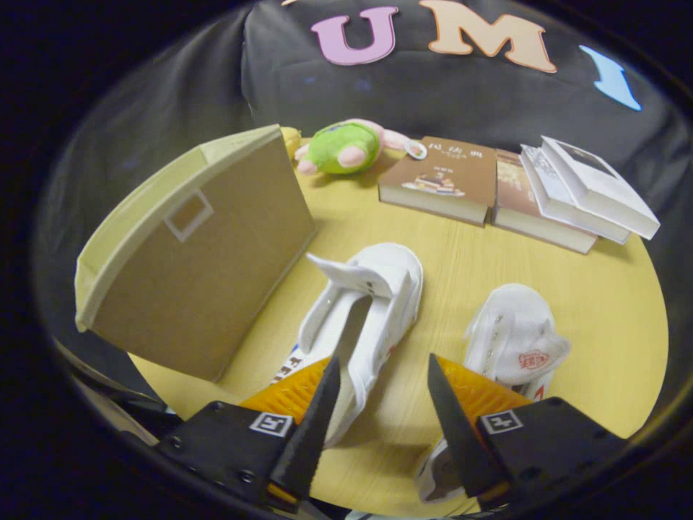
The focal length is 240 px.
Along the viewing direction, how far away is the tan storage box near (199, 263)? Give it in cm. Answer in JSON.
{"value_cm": 18.1}
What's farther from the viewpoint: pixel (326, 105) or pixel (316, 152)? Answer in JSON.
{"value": "pixel (326, 105)"}
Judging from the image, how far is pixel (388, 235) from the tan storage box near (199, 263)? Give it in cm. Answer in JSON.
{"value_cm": 22.5}
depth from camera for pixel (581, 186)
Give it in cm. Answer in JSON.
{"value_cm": 17.5}
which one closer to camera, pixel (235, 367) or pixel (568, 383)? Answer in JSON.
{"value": "pixel (568, 383)"}
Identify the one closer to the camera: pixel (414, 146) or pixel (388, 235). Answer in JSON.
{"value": "pixel (388, 235)"}
